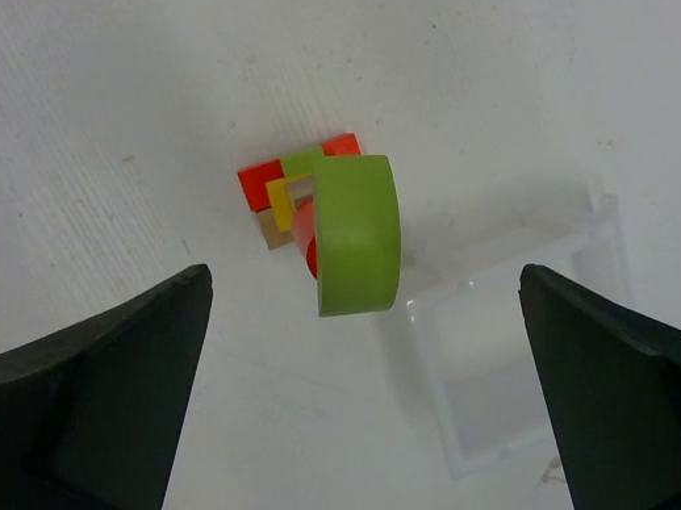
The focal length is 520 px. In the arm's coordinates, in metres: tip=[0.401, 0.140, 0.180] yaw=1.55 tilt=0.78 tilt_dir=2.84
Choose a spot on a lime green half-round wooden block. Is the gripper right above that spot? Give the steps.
Lime green half-round wooden block: at (356, 234)
Going straight down, the gripper lands at: (362, 257)
Error right in the image: about -0.001 m
Error up in the image: about 0.007 m
Image right, in the arm's axes = (cos(yaw), sin(yaw)) = (cos(1.55), sin(1.55)) = (0.021, 1.000)
Image up, in the arm's axes = (-sin(yaw), cos(yaw)) = (-1.000, 0.021)
Move = error right * image right + error up * image up = -0.001 * (0.021, 1.000) + 0.007 * (-1.000, 0.021) = (-0.007, -0.001) m
New position = tip + move = (0.401, 0.140) + (-0.007, -0.001) = (0.394, 0.139) m
Length of the move = sqrt((-0.007)^2 + (-0.001)^2) = 0.007 m
Lined up (within 0.02 m)? 0.007 < 0.02, so yes
